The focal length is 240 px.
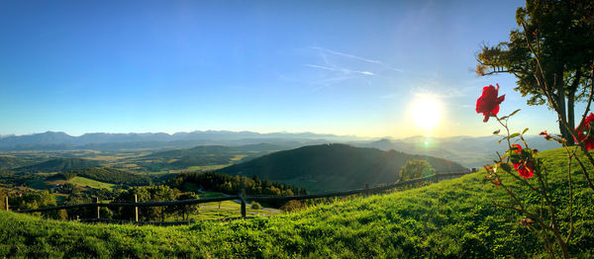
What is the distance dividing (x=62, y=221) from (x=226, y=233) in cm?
495

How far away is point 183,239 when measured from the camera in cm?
518

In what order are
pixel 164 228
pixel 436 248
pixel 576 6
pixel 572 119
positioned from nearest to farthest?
pixel 576 6 < pixel 436 248 < pixel 164 228 < pixel 572 119

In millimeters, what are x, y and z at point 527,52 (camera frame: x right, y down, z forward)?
(12917, -4306, 13586)

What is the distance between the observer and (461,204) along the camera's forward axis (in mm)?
6539

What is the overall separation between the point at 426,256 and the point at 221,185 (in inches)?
2607

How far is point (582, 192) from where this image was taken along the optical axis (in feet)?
18.9

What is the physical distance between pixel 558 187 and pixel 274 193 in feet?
169

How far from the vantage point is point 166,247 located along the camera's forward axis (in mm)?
4805

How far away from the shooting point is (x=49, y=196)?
44062 millimetres

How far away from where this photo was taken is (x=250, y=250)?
15.4ft

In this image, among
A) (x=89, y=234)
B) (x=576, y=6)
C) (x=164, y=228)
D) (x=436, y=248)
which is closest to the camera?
(x=576, y=6)

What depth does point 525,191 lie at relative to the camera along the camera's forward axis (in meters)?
6.96

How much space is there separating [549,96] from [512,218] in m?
4.33

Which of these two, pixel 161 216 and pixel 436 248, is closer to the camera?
pixel 436 248

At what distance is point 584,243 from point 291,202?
45.9 ft

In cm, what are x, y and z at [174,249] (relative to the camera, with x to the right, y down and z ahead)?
(-239, 235, 473)

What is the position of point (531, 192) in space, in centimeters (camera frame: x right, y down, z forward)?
(644, 173, 666)

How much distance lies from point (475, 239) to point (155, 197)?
4004 centimetres

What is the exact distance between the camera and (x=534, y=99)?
1814 cm

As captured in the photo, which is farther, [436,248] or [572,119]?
[572,119]

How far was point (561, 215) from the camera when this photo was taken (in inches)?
189
